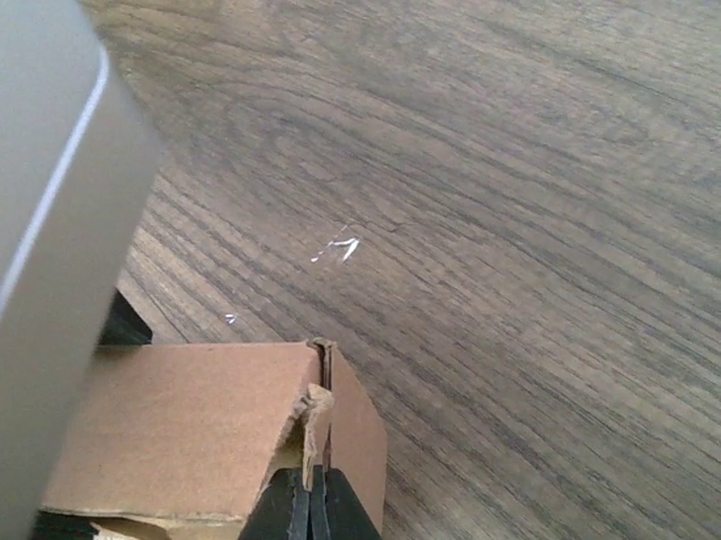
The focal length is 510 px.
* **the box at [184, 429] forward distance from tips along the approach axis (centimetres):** 1
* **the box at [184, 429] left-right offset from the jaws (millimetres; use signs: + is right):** -24
